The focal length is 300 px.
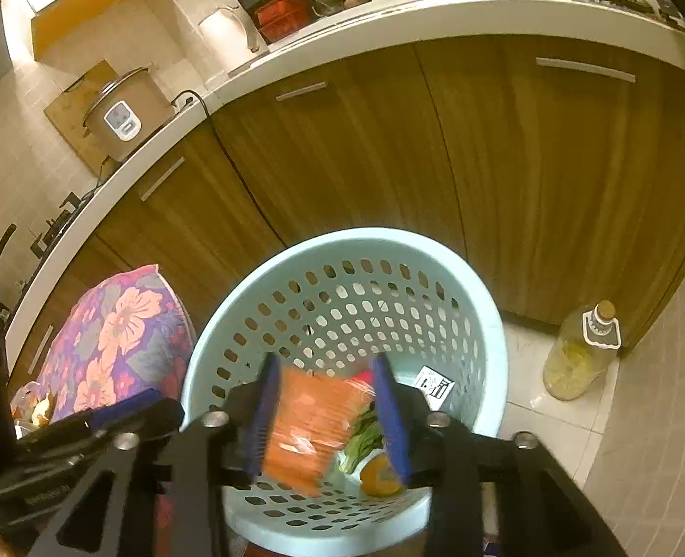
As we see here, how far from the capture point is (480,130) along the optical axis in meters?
0.40

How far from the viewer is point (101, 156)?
78.3 cm

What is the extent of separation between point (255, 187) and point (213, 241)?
0.19m

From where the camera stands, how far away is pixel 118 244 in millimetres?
543

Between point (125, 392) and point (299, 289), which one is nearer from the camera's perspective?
point (125, 392)

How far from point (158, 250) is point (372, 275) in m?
0.58

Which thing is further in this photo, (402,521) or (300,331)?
(300,331)

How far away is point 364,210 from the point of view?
2.477ft

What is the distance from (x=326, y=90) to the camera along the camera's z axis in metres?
0.49

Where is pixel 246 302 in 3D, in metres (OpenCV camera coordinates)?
(-0.100, 0.025, 0.302)

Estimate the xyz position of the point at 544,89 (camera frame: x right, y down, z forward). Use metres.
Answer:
(0.276, -0.257, 0.277)

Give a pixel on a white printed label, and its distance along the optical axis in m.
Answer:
(434,386), 0.286 m

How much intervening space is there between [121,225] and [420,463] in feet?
2.37

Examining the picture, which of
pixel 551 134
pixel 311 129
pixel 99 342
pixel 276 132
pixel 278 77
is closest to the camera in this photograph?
pixel 99 342

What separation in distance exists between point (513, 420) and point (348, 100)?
2.784 feet

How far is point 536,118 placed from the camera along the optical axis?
32.3 centimetres

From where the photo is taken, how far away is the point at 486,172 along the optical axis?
46.0cm

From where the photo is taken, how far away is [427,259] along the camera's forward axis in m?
0.23
